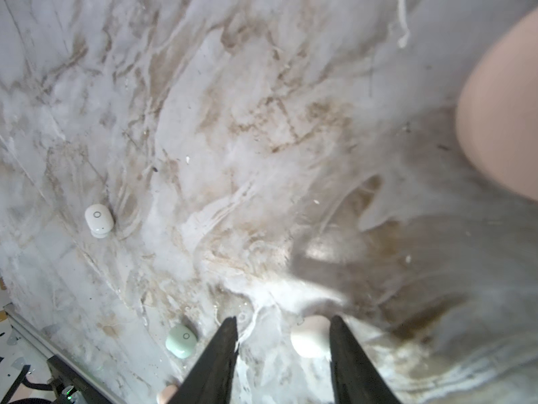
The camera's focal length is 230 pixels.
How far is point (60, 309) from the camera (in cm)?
29.4
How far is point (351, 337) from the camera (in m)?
0.08
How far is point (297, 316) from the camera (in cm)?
11.7
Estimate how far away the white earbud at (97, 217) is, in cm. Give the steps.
Physical size: about 2.3 cm
Edge pixels: (92, 205), (106, 235)
Size in the image = sqrt((106 - 92)^2 + (235 - 205)^2) = 33 px
Depth = focal length * physical size / size in the image = 230 * 2.3 / 33 = 16.0 cm
